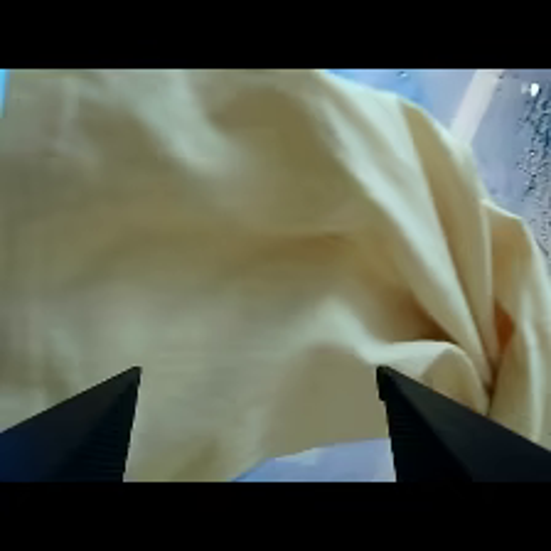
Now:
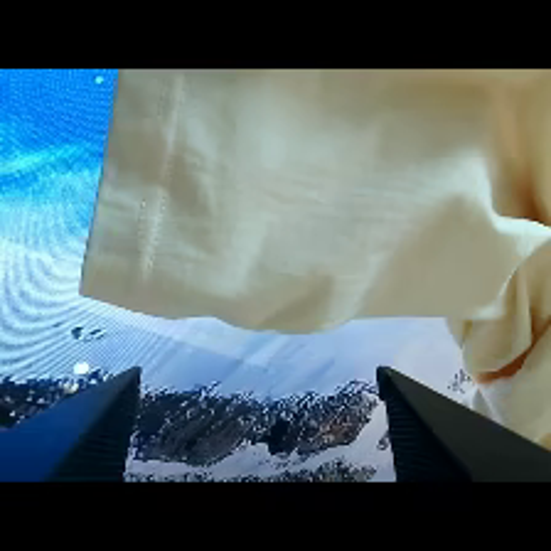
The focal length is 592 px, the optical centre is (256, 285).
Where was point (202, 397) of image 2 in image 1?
out of view
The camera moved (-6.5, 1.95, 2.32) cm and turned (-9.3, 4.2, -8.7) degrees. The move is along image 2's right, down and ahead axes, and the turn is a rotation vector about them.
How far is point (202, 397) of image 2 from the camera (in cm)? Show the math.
Match in image 1: out of view, so can't triangulate
Depth ≈ 28.3 cm
